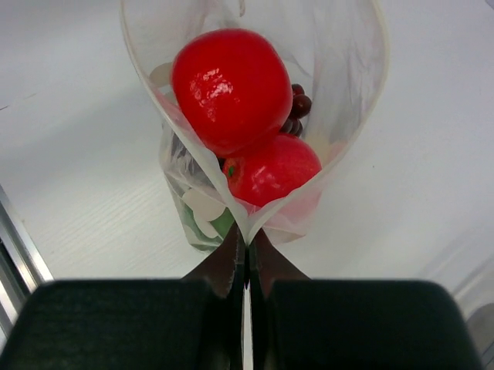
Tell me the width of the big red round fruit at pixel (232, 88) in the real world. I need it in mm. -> Around 67 mm across.
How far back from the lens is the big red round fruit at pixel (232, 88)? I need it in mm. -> Depth: 167 mm.
